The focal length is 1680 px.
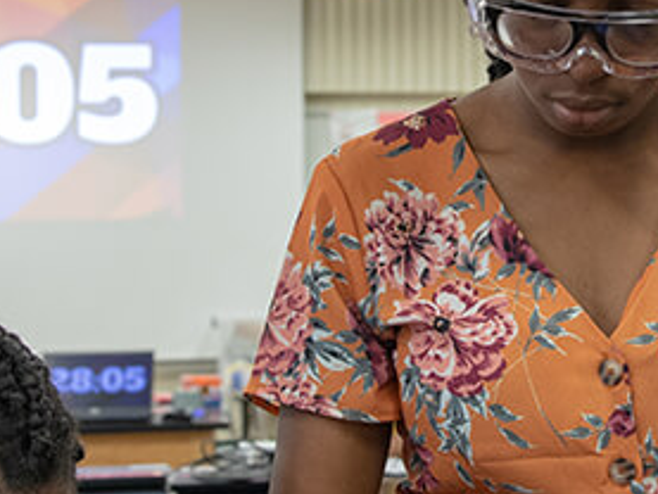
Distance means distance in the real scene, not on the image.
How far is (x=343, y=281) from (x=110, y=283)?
586 cm

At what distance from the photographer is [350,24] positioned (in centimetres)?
708

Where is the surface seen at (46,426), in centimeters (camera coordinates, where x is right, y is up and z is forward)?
(-17, -11, 103)

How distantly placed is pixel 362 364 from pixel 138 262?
230 inches

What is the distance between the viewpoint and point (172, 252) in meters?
6.89

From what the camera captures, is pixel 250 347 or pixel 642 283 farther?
pixel 250 347

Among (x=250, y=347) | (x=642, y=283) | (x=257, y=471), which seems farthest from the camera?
(x=250, y=347)

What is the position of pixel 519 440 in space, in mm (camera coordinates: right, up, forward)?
(117, -120, 1026)

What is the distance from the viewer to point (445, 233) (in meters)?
1.09

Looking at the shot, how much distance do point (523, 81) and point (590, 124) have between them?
0.18 ft

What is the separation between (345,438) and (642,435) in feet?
0.66

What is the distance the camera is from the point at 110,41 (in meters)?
6.95

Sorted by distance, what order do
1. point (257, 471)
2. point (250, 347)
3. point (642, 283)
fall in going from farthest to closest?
point (250, 347) > point (257, 471) > point (642, 283)

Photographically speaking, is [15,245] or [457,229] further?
[15,245]

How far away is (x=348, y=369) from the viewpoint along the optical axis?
1.09 m

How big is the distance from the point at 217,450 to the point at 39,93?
145 inches

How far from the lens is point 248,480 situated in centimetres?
290

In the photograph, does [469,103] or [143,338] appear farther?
[143,338]

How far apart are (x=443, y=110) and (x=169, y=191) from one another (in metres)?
5.80

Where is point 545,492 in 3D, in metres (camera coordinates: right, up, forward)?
(0.13, -0.15, 1.03)

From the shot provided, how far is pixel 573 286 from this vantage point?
1.08m

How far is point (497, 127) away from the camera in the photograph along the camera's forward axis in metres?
1.14

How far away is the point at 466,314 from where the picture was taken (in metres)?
1.06
